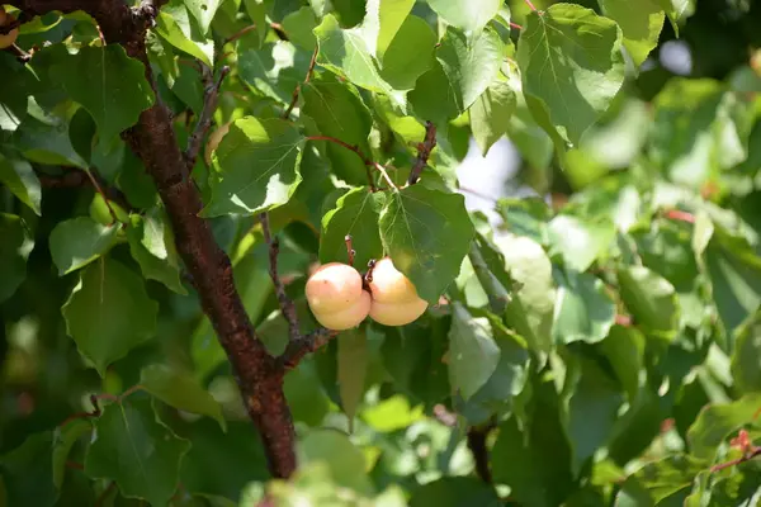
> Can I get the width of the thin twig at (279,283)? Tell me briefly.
The thin twig at (279,283): about 0.2 inches.
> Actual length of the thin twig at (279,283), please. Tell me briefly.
Somewhere around 3.0 inches.
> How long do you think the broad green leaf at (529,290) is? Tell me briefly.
2.8 inches or so.
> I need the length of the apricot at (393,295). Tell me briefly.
I'd guess 1.4 inches.
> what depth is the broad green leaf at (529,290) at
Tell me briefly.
Approximately 40.9 inches.
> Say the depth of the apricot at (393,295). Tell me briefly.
Maybe 35.7 inches.
